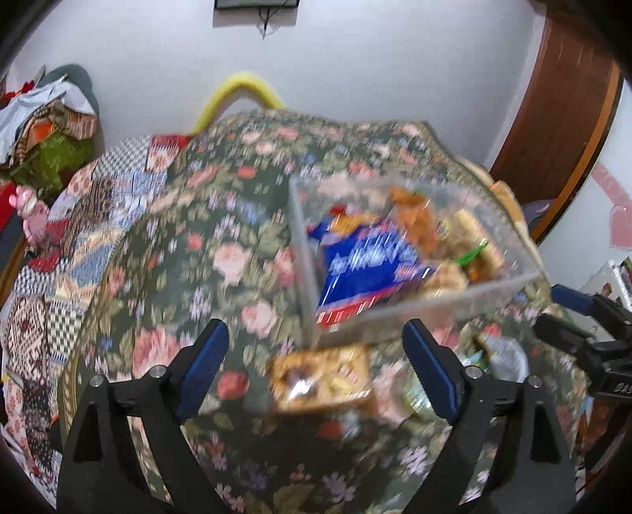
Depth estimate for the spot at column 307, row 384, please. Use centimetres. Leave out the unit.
15.2

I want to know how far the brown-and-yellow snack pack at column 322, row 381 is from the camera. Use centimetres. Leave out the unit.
15.3

